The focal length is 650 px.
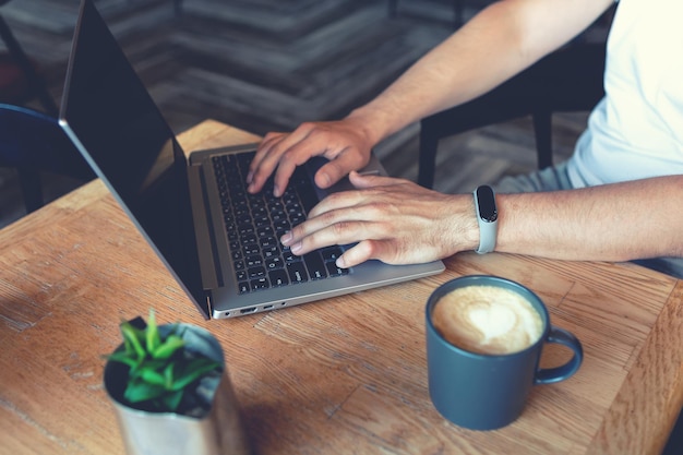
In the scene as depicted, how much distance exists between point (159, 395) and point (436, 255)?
1.32ft

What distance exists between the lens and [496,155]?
8.25 ft

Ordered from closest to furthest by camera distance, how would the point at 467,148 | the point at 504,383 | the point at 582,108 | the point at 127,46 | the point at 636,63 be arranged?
1. the point at 504,383
2. the point at 636,63
3. the point at 582,108
4. the point at 467,148
5. the point at 127,46

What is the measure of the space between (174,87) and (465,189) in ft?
5.03

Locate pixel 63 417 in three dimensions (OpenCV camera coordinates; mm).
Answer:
(-261, 179, 609)

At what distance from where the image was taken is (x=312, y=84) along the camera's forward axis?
3.00 m

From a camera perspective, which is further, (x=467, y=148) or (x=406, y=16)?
(x=406, y=16)

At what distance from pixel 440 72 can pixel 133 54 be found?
2.65m

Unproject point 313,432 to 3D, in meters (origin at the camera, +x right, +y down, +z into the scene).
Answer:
(-0.03, 0.19, 0.59)

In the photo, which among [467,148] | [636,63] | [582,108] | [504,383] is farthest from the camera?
[467,148]

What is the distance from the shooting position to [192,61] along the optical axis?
329cm

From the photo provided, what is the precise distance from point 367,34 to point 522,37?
7.98ft

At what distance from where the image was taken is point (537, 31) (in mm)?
1178

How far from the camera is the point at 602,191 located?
2.63 ft

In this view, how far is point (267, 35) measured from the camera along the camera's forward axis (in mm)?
3510

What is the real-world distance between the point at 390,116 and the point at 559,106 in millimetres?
409

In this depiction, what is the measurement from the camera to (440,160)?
247 centimetres

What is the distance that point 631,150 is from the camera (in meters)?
1.04

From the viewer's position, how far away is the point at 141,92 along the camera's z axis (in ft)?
2.92

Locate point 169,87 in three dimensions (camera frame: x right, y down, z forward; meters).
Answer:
(-0.81, -0.66, 3.04)

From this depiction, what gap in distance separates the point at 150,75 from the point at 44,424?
9.18 feet

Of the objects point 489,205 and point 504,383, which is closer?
point 504,383

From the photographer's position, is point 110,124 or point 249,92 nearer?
point 110,124
